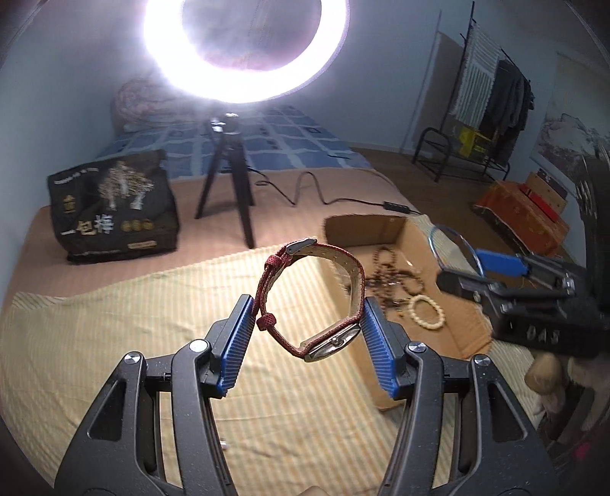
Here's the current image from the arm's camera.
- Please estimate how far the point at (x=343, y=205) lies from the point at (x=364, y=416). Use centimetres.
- Just about 39.3 centimetres.
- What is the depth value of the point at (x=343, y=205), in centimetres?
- That's 48.6 centimetres.
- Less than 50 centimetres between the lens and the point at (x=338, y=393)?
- Yes.
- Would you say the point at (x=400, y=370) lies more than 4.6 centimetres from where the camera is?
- Yes.
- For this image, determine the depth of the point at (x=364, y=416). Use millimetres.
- About 192 millimetres from the camera.
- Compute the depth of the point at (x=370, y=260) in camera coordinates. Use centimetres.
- 35.7 centimetres.
